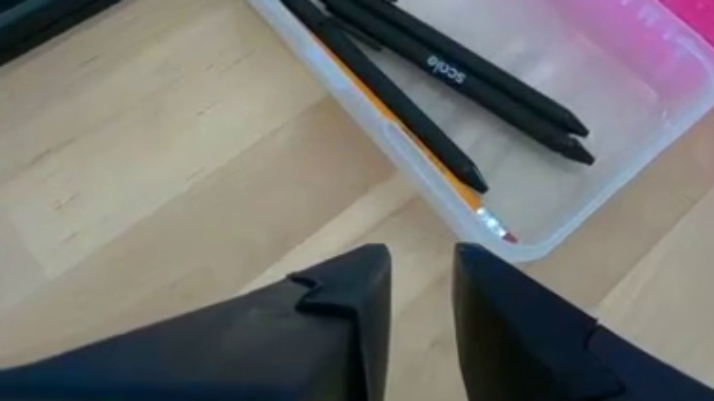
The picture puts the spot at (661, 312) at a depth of 0.249m.
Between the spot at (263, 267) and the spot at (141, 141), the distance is 0.076m.
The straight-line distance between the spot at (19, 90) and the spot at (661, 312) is 0.282m.
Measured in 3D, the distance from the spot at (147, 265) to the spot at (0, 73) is 0.113m.
